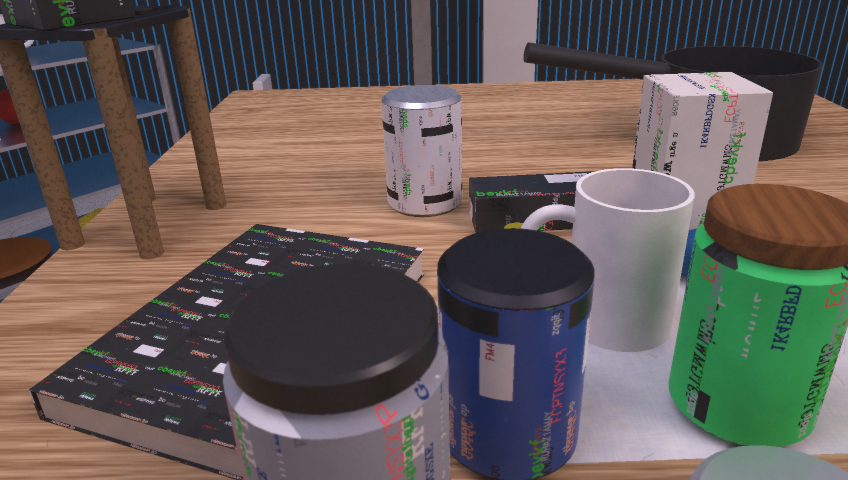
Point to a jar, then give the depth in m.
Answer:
[762,313], 0.299 m

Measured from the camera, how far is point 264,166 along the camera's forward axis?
0.747 meters

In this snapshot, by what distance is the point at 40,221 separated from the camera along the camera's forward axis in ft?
7.945

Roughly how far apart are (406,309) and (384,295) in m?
0.013

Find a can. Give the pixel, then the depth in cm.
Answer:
(514,349), 28.2 cm

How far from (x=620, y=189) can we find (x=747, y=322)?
151 mm

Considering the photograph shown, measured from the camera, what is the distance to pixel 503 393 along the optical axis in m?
0.294

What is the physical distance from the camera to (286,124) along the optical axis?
35.28 inches

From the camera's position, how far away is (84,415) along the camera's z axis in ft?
1.178

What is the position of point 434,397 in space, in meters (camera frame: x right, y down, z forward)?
(0.004, 0.053, 0.214)

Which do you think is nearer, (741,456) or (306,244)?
(741,456)

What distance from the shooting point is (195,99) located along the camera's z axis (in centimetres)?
58.9

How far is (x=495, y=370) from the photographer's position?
0.949ft

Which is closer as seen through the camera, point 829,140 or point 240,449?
point 240,449

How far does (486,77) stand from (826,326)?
2.178 metres

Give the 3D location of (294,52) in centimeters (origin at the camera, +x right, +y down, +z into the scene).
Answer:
(-53.0, -76.8, 262.0)

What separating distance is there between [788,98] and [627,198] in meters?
0.367

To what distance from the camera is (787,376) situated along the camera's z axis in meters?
0.309

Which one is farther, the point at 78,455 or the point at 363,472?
the point at 78,455
